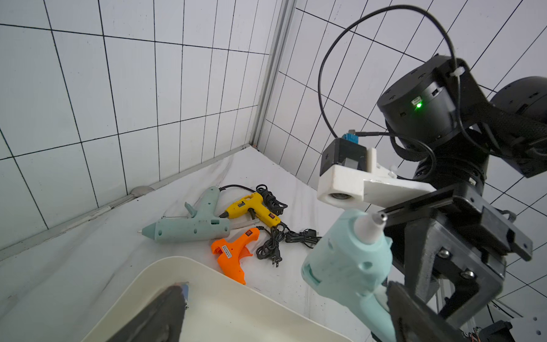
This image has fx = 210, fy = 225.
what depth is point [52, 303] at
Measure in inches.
11.7

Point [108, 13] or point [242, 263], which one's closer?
point [108, 13]

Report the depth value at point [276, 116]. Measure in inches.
29.4

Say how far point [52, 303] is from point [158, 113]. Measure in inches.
13.4

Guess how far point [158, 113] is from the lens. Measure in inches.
18.0

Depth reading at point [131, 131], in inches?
16.8

